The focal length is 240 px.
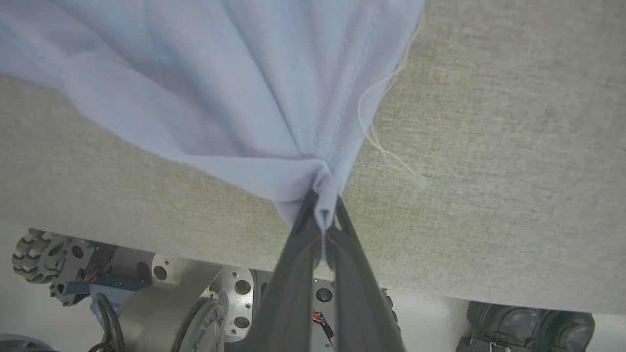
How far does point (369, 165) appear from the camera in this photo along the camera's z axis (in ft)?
0.368

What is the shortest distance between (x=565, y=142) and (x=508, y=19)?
0.057 metres

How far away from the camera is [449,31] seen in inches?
3.64

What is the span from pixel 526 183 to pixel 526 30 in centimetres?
6.3

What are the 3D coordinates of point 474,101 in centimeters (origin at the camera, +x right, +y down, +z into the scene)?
(6.7, -3.1, 10.1)

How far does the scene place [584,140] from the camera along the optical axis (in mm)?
100

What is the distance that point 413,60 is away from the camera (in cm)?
9.8

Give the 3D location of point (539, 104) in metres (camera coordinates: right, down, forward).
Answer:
(0.093, -0.030, 0.097)

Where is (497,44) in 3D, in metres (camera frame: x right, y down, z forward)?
(0.071, -0.052, 0.092)

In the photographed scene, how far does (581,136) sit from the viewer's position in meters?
0.099

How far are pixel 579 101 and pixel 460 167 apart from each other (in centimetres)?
5.3

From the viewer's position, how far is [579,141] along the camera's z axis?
9.9cm

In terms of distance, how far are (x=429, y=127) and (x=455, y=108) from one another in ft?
0.041

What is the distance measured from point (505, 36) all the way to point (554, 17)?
0.019m

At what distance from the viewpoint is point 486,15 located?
0.090 m

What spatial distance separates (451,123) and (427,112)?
1.2 centimetres

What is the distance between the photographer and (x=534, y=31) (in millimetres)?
89

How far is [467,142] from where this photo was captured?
106mm
